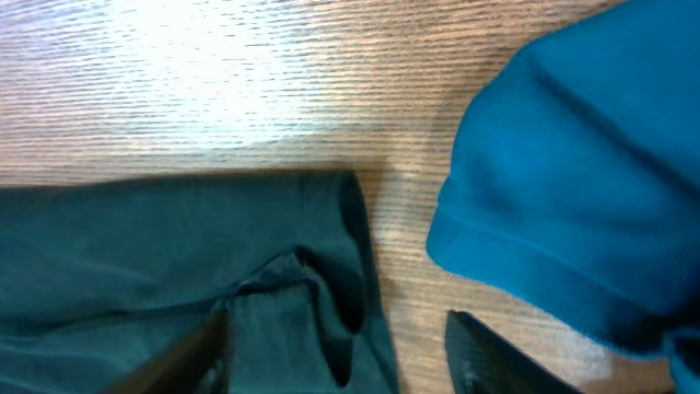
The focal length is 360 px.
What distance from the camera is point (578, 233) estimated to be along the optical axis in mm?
107

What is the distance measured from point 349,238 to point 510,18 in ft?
0.29

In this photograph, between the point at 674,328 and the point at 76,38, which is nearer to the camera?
the point at 674,328

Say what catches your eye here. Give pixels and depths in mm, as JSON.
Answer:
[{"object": "cloth", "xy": [219, 273], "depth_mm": 167}]

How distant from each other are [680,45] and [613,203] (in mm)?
42

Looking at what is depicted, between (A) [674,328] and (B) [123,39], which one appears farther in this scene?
(B) [123,39]

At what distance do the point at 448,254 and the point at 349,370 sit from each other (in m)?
0.08

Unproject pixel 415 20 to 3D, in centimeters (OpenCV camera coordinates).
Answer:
(2.1, -5.4, 10.8)

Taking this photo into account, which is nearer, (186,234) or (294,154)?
(294,154)

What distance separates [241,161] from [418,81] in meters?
0.08

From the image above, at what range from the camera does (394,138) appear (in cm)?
12.5

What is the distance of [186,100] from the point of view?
0.469ft

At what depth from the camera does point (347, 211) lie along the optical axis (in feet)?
0.44

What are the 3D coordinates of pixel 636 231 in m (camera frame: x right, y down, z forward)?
(0.083, 0.010, 0.101)

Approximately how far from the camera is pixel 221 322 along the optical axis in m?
0.08

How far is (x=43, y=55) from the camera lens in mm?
155

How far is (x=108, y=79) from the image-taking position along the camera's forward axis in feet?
0.49

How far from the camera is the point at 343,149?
0.432ft
